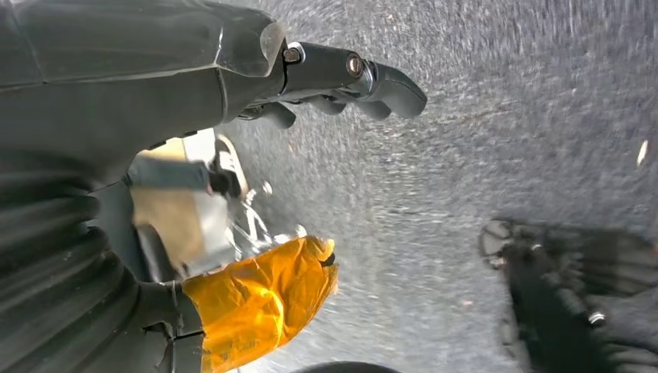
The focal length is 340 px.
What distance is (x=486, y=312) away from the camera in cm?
60.1

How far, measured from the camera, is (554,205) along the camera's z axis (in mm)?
483

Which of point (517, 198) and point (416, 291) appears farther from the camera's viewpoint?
point (416, 291)

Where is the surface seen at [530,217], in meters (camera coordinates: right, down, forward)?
(0.307, 0.045, 0.509)

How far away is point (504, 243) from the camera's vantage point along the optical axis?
520 mm

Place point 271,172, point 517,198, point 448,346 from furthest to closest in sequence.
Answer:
point 271,172, point 448,346, point 517,198

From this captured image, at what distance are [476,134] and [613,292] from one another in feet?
0.93

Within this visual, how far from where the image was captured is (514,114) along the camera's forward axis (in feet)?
1.63

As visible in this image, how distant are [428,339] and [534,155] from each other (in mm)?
443

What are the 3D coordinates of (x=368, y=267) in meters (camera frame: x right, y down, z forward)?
(0.094, 0.186, 0.794)

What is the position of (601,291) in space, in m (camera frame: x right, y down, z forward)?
(0.366, 0.138, 0.446)

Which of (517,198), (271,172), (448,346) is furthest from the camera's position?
(271,172)

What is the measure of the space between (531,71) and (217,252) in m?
1.15

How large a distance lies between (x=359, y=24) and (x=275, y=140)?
1.321 feet

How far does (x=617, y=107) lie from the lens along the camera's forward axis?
41.0 cm

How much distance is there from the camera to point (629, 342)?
0.45m

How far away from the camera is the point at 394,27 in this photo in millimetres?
608

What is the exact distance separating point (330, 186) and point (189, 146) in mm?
672

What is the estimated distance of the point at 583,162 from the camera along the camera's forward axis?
17.59 inches

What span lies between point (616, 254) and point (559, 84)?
0.23 m

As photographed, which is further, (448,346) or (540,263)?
(448,346)

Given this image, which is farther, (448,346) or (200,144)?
(200,144)

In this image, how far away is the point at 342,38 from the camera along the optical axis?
70.1 centimetres
